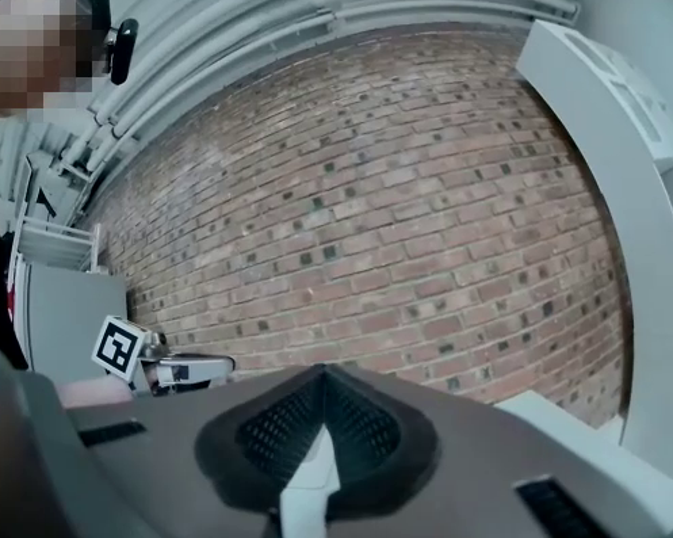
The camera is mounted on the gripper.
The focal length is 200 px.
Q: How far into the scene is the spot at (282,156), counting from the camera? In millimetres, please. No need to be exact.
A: 706 mm
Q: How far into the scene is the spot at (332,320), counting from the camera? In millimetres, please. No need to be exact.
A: 597 mm
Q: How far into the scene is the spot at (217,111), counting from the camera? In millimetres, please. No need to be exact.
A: 858 mm
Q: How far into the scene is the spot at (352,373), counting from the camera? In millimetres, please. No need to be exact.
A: 95 mm
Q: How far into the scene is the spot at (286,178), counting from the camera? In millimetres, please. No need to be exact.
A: 688 mm
